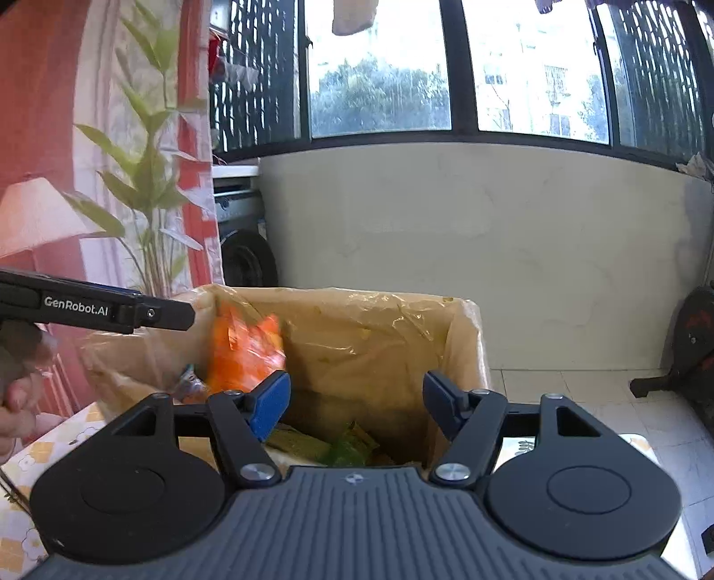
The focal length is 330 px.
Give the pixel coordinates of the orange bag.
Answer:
(246, 353)

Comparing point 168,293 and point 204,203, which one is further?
point 204,203

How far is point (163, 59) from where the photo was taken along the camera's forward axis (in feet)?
1.724

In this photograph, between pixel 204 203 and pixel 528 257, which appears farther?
pixel 528 257

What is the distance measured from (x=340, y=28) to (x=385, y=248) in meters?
0.910

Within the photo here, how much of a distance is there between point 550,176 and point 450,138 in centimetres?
45.8

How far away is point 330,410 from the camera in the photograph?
1.148 feet

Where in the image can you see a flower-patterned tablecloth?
(27, 464)

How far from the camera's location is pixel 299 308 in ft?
1.099

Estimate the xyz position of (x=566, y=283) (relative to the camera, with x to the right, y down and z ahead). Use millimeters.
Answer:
(884, -53, 1202)

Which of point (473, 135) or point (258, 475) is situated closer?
point (258, 475)

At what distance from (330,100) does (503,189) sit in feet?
2.925

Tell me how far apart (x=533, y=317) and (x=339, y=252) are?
2.923 ft

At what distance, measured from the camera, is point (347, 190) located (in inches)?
52.85

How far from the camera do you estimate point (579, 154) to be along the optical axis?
1029 mm

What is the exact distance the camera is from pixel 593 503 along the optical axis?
0.128ft

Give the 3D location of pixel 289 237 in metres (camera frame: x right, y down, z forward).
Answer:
(-0.302, -0.265, 1.474)

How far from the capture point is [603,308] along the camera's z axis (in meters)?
1.174

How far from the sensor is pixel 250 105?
4.965 feet

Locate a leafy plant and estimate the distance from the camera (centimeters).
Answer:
[147, 179], 58.3 centimeters
